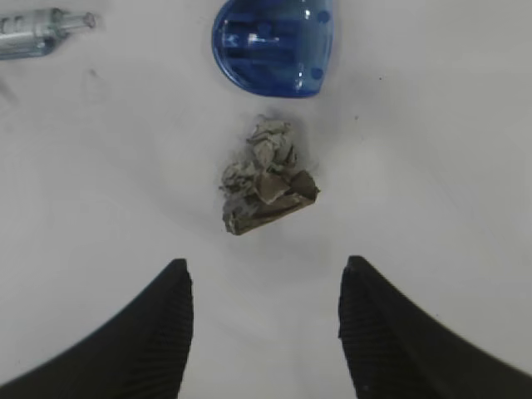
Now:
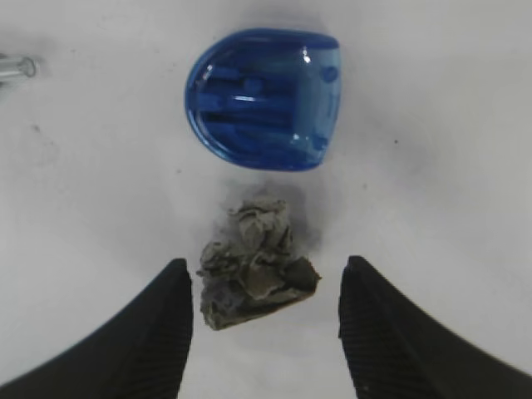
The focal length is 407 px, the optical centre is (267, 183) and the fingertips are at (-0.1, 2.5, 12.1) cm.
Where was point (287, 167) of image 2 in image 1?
[291, 94]
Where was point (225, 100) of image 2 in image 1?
[243, 40]
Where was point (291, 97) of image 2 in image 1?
[293, 37]
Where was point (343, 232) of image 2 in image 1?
[338, 158]
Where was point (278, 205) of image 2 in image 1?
[284, 128]
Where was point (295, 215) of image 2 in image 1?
[299, 144]
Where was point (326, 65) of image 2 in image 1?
[320, 9]
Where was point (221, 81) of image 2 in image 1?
[239, 24]
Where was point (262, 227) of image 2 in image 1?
[272, 146]
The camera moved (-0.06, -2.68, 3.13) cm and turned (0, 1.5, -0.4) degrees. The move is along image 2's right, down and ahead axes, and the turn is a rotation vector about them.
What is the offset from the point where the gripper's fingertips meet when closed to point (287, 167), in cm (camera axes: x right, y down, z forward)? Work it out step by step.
Same point in image 1: (291, 94)
Lens distortion: small
With the camera's turn undone = (291, 94) rotated by (0, -1.5, 0.4) degrees = (281, 94)
Shift in y = 94 - 167 = -73 px
Pixels from centre = 94 - 183 = -89 px
Depth = (focal length × move down - pixels from centre × move ahead) / shift = (407 × (-2.68) - (-89) × 3.13) / (-73) = (-1090.76 - (-278.57)) / (-73) = -812.19 / (-73) = 11.1 cm
Right of the camera = (x - centre x) × depth / focal length = (287 - 267) × 11.1 / 407 = 0.5 cm
Down from the camera = (y - centre y) × depth / focal length = (167 - 183) × 11.1 / 407 = -0.4 cm
Offset = (right, down, depth) - fingertips = (0.5, -0.4, 11.1) - (-0.1, 2.5, 12.1) = (0.6, -2.9, -1.0) cm
Between the fingers? no
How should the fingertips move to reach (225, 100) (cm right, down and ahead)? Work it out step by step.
Same point in image 1: (243, 40)
Lens distortion: small
With the camera's turn undone = (243, 40) rotated by (0, -1.5, 0.4) degrees = (233, 40)
Shift in y = 40 - 100 = -60 px
Pixels from centre = 40 - 183 = -143 px
Depth = (focal length × move down - pixels from centre × move ahead) / shift = (407 × (-2.68) - (-143) × 3.13) / (-60) = (-1090.76 - (-447.59)) / (-60) = -643.17 / (-60) = 10.7 cm
Right of the camera = (x - centre x) × depth / focal length = (225 - 267) × 10.7 / 407 = -1.1 cm
Down from the camera = (y - centre y) × depth / focal length = (100 - 183) × 10.7 / 407 = -2.2 cm
Offset = (right, down, depth) - fingertips = (-1.1, -2.2, 10.7) - (-0.1, 2.5, 12.1) = (-1.0, -4.7, -1.4) cm
Between the fingers? no
